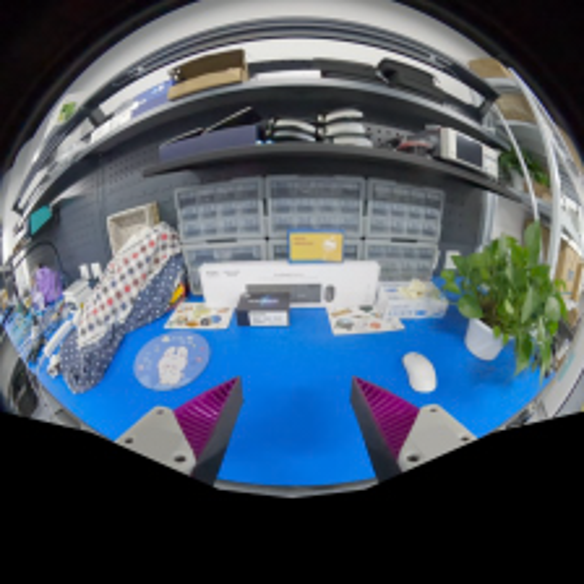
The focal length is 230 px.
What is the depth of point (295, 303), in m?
0.681
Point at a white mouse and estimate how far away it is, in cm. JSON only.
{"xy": [421, 371], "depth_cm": 39.2}
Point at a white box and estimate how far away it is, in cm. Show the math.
Pixel: (348, 282)
Endpoints: (202, 284), (376, 284)
Size in the image = 376 - 202 = 174 px
Actual size ≈ 52.8 cm
Depth = focal length · actual size / size in the image = 230 · 52.8 / 174 = 69.8 cm
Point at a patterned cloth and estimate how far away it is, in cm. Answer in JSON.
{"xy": [134, 267], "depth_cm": 57.5}
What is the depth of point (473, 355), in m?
0.440
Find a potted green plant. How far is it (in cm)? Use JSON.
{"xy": [486, 295], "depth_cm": 47.5}
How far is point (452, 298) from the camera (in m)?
0.700
